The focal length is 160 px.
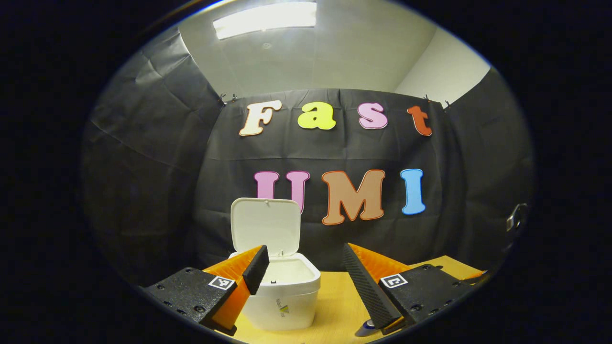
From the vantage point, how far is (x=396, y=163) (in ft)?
2.342

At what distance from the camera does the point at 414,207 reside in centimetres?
63.9

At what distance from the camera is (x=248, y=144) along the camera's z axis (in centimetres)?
86.8

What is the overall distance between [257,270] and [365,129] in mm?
885

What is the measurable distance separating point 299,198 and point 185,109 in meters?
0.867

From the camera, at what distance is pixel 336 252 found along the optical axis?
0.678m

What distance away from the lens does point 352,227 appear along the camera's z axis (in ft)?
2.299

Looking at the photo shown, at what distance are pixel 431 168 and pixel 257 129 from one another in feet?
3.561

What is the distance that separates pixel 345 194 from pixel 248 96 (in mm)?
1086

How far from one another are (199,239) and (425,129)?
163.4 centimetres

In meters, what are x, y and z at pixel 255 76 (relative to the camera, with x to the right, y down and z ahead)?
(-0.708, -1.555, 1.620)

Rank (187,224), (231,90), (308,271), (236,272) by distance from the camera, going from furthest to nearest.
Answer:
(231,90)
(187,224)
(308,271)
(236,272)

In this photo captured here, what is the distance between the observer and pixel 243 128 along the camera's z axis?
2.969 ft

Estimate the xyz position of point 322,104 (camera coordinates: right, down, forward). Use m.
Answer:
(0.104, -0.509, 0.882)

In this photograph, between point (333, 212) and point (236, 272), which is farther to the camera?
point (333, 212)

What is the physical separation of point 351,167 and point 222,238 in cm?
86.0

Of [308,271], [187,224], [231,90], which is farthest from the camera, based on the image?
[231,90]

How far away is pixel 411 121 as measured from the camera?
0.741 m

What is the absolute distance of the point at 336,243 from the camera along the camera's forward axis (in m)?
0.689

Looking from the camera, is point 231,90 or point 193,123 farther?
point 231,90

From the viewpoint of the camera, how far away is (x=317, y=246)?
27.34 inches

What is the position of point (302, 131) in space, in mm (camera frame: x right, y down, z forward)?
(-18, -283, 855)

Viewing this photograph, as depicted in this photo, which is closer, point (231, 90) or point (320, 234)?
point (320, 234)
